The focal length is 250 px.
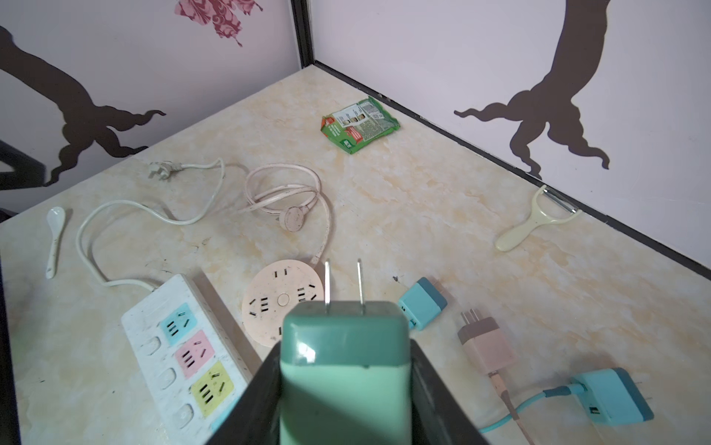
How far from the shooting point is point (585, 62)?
0.35 metres

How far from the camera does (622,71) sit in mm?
328

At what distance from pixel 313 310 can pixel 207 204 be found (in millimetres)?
386

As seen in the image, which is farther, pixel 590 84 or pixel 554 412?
pixel 590 84

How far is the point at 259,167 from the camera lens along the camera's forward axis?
44.6cm

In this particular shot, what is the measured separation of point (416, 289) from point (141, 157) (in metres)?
0.57

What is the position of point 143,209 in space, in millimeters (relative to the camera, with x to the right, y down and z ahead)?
(-350, -3, 431)

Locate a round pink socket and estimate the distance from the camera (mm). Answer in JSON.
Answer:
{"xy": [282, 299], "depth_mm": 308}

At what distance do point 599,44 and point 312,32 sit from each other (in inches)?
23.91

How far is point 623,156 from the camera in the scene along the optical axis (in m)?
0.37

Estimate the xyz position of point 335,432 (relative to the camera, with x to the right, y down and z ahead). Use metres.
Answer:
(-0.003, 0.061, 0.073)

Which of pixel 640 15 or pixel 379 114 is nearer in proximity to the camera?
pixel 640 15

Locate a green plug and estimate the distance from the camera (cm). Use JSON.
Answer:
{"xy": [344, 346], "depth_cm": 7.5}

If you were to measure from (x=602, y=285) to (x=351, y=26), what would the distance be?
644 mm

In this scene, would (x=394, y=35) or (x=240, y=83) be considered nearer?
(x=394, y=35)

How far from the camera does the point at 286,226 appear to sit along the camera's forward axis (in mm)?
369

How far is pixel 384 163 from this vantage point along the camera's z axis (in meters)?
0.47

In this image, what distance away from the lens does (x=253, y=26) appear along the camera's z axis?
60.5cm

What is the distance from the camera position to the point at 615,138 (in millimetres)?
365
